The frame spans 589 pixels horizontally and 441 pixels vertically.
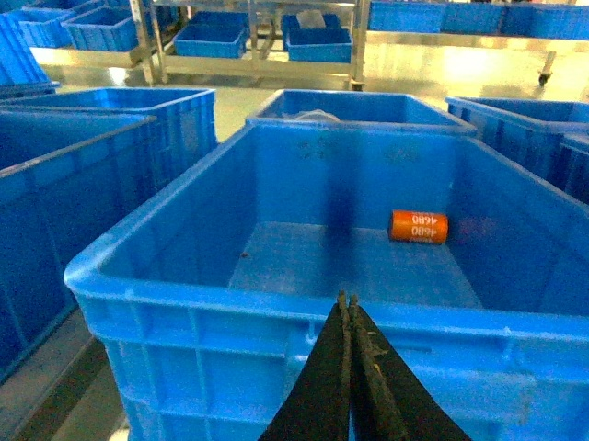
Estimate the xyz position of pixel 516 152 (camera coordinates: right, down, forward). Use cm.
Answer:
(35.6, -12.8, 60.9)

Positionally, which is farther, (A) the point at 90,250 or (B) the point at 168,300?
(A) the point at 90,250

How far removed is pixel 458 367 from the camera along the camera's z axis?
0.16 m

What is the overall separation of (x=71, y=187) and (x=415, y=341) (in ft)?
1.24

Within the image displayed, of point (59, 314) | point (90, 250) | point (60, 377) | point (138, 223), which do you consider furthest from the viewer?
point (59, 314)

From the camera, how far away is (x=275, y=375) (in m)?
0.18

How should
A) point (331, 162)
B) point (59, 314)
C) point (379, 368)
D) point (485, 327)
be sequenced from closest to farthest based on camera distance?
point (379, 368), point (485, 327), point (59, 314), point (331, 162)

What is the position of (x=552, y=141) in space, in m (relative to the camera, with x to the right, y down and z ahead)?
(0.373, -0.132, 0.546)

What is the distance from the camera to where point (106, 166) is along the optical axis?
1.475 ft

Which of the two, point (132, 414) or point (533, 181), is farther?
point (533, 181)

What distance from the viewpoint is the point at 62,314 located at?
373 millimetres

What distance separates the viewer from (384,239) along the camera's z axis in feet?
1.81

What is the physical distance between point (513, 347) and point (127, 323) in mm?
172

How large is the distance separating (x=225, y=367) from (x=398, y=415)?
13.2 cm

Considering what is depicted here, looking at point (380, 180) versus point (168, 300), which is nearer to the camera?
point (168, 300)

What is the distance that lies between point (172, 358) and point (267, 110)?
56.9cm

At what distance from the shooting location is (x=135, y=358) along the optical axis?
0.599 feet

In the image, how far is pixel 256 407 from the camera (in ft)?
0.62

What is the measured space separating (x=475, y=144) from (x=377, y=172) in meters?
0.13

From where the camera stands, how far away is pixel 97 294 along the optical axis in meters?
0.16

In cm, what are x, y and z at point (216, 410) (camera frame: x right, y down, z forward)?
(-4.4, 9.4, 19.1)

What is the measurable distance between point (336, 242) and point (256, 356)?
0.38 meters

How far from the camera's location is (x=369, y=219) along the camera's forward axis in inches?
22.56
